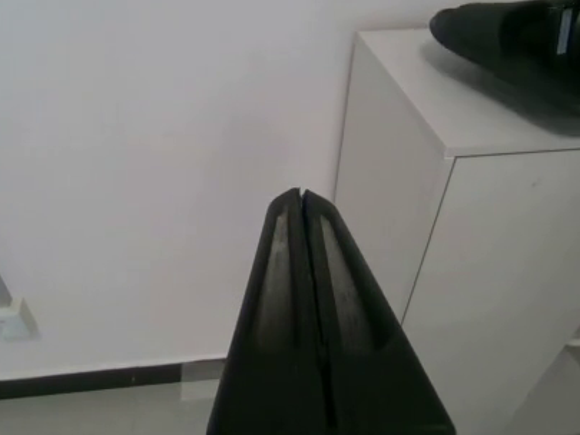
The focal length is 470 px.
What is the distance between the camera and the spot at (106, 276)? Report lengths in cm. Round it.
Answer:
79
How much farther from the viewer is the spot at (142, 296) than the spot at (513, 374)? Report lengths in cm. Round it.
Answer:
17
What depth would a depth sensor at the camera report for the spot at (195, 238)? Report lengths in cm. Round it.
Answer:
76
